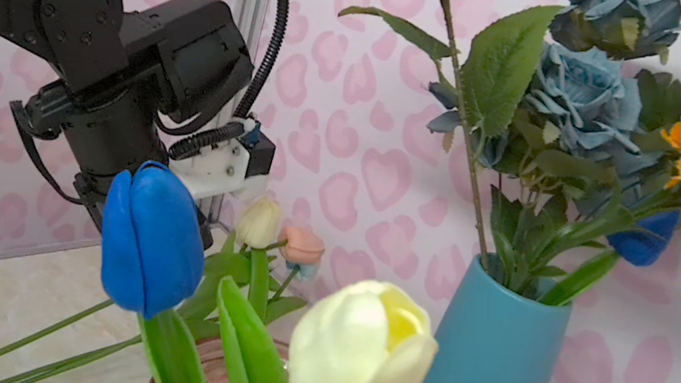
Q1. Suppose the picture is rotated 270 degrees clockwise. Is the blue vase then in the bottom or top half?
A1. Top.

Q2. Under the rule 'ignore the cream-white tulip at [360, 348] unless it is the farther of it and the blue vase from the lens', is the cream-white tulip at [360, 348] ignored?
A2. Yes.

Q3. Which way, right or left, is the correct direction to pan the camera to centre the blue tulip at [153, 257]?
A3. Left.

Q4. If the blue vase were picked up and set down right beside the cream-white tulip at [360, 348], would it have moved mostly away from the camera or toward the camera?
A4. Toward the camera.

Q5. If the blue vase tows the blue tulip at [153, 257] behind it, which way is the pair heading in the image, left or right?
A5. Right.

